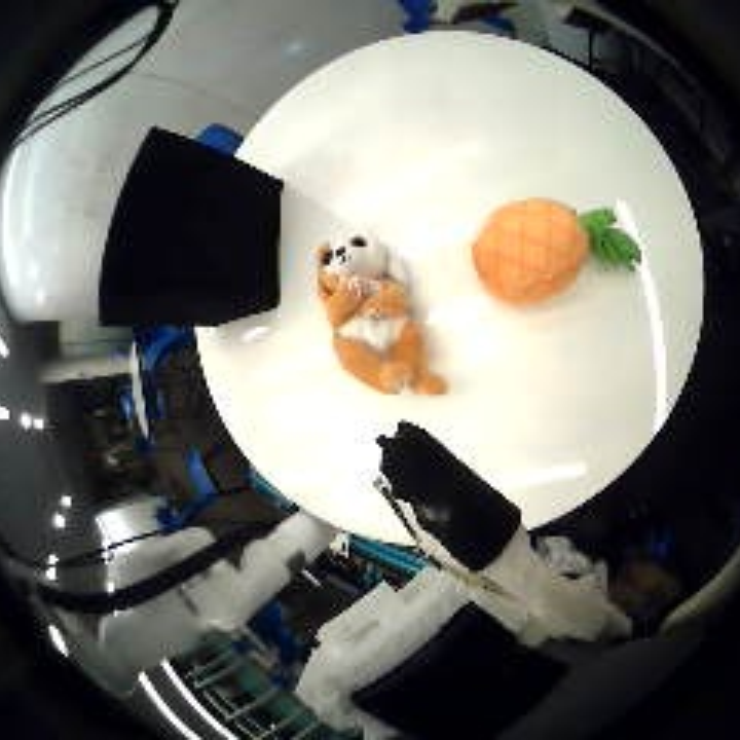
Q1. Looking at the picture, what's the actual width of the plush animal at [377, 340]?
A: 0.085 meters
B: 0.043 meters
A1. A

